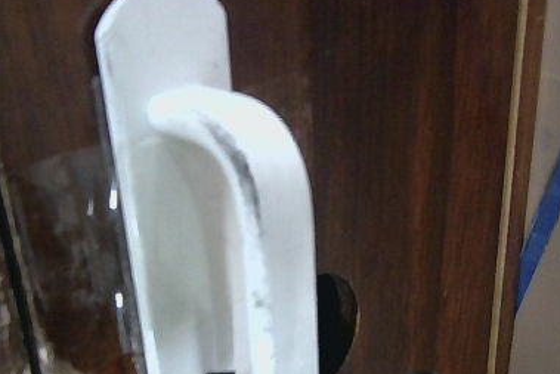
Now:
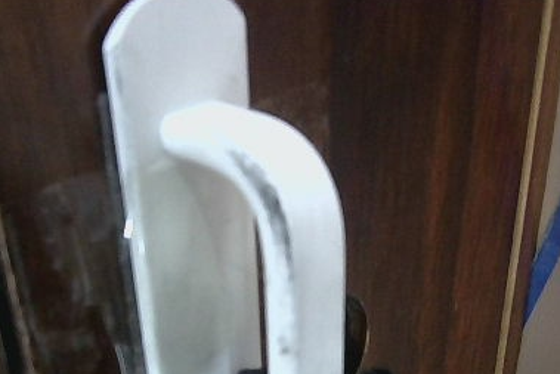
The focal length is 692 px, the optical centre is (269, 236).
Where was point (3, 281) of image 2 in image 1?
[12, 243]
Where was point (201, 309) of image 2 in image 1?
[194, 276]
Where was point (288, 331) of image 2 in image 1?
[261, 285]
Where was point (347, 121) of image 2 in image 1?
[330, 110]
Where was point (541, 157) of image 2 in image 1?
[524, 150]
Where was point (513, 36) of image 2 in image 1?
[489, 34]
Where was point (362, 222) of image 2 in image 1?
[348, 206]
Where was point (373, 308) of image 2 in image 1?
[362, 289]
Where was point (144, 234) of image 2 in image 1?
[135, 204]
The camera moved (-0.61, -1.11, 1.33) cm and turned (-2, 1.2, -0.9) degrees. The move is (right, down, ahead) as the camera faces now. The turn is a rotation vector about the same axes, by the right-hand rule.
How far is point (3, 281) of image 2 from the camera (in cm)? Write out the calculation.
In image 1: (12, 243)
Lens distortion: small
With the camera's turn undone = (12, 243) rotated by (2, -1.2, 0.9) degrees = (-5, 215)
Disparity in y = 215 - 281 = -66 px
Pixels from centre = 215 - 236 = -21 px
Depth = (focal length × move down - pixels from centre × move ahead) / disparity = (692 × (-1.11) - (-21) × 1.33) / (-66) = (-768.12 - (-27.93)) / (-66) = -740.19 / (-66) = 11.2 cm
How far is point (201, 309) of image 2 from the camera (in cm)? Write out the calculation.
In image 1: (194, 276)
Lens distortion: small
With the camera's turn undone = (194, 276) rotated by (2, -1.2, 0.9) degrees = (179, 251)
Disparity in y = 251 - 309 = -58 px
Pixels from centre = 251 - 236 = 15 px
Depth = (focal length × move down - pixels from centre × move ahead) / disparity = (692 × (-1.11) - 15 × 1.33) / (-58) = (-768.12 - 19.95) / (-58) = -788.07 / (-58) = 13.6 cm
